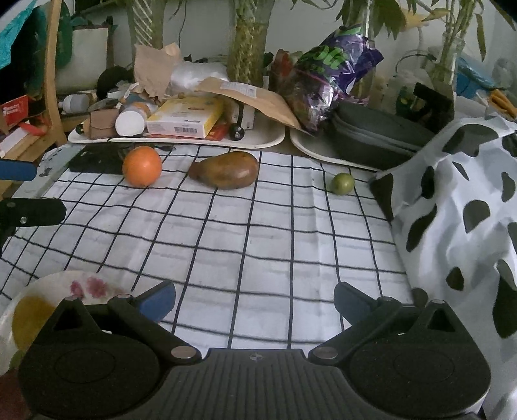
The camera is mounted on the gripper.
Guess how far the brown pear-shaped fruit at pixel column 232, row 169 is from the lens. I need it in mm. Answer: 275 mm
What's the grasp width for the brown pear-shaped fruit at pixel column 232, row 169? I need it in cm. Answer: 4.4 cm
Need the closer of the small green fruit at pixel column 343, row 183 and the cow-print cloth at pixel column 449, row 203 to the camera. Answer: The cow-print cloth
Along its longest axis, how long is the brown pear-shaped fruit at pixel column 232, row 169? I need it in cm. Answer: 8.8 cm
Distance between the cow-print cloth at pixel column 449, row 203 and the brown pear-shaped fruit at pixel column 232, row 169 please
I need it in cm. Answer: 25.7 cm
